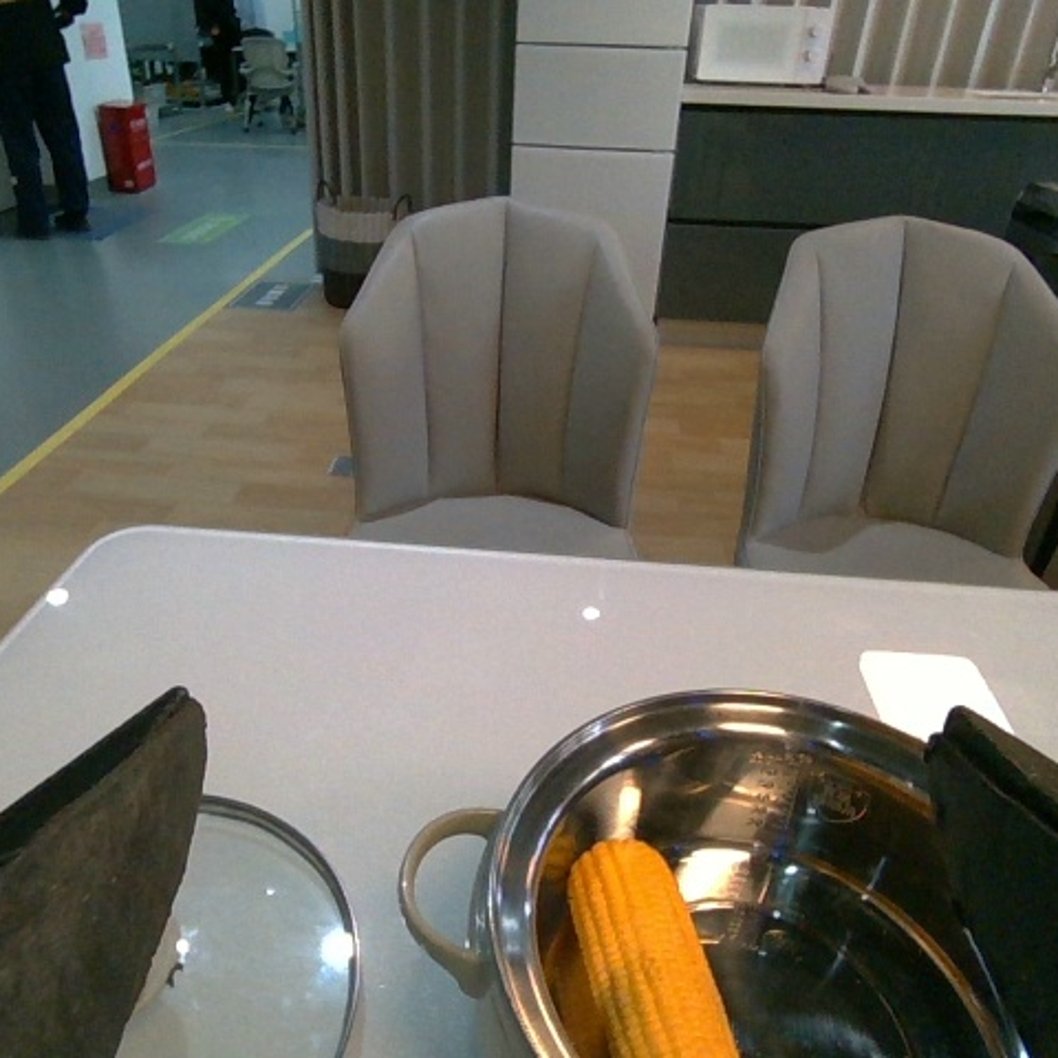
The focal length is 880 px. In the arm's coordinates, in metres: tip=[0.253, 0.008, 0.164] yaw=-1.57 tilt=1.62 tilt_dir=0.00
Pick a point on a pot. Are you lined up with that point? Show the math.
Pot: pixel (750, 728)
Where the gripper would land if lowered vertically: below the image
Gap right in the image ≈ 0.123 m
Gap up in the image ≈ 0.246 m
Image right, in the arm's axes = (cos(yaw), sin(yaw)) = (cos(-1.57), sin(-1.57)) = (0.001, -1.000)
Image up, in the arm's axes = (-sin(yaw), cos(yaw)) = (1.000, 0.001)
Move = gap right · image right + gap up · image up = 0.123 · (0.001, -1.000) + 0.246 · (1.000, 0.001) = (0.246, -0.123) m
Goal = tip + move = (0.253, 0.008) + (0.246, -0.123) = (0.499, -0.115) m
Distance to move = √(0.246² + (-0.123)²) = 0.275 m
Lined up (within 0.02 m)? 0.275 ≥ 0.02, so no
